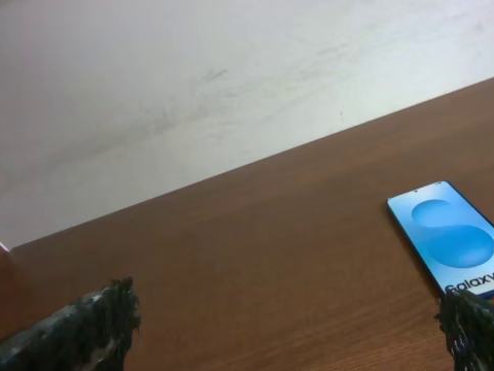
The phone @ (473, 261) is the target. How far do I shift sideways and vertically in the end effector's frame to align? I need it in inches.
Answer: 6.1 right, 4.4 down
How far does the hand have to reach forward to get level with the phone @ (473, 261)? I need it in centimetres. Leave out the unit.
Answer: 15.9
